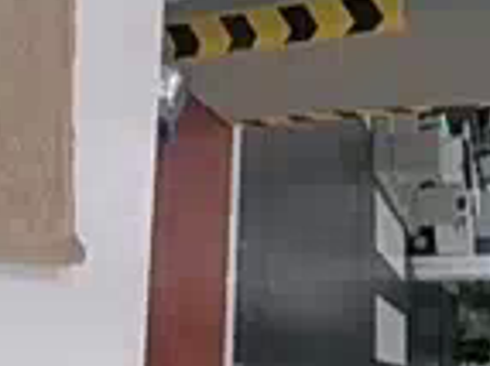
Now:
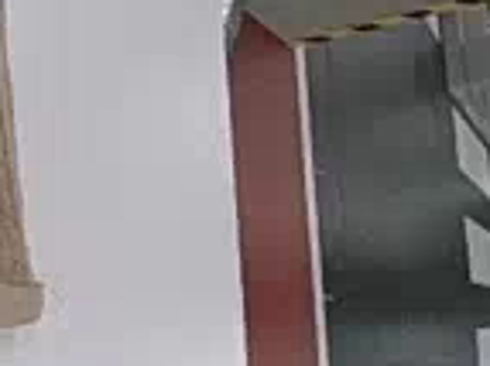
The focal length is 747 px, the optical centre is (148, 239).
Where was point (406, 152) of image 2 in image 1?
[327, 230]
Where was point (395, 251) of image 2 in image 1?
[306, 324]
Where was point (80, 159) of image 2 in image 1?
[33, 334]
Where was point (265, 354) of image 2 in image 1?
out of view
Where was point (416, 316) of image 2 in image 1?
out of view
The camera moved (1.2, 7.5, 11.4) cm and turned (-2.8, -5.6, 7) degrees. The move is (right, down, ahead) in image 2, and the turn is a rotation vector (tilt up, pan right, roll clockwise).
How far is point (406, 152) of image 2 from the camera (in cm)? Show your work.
Same point in image 1: (327, 230)
Lens distortion: small
Without the rotation = (327, 230) rotated by (2.8, 5.6, -7) degrees = (402, 166)
Shift in y = 166 - 152 = 14 px
Pixels from centre = 166 - 239 = -73 px
Depth = (focal length × move down - pixels from centre × move ahead) / shift = (747 × 7.5 - (-73) × 11.4) / 14 = (5602.5 - (-832.2)) / 14 = 6434.7 / 14 = 459.6 cm
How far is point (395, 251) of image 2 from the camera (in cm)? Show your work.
Same point in image 1: (306, 324)
Lens distortion: small
Without the rotation = (306, 324) rotated by (2.8, 5.6, -7) degrees = (390, 264)
Shift in y = 264 - 251 = 13 px
Pixels from centre = 264 - 239 = 25 px
Depth = (focal length × move down - pixels from centre × move ahead) / shift = (747 × 7.5 - 25 × 11.4) / 13 = (5602.5 - 285) / 13 = 5317.5 / 13 = 409.0 cm
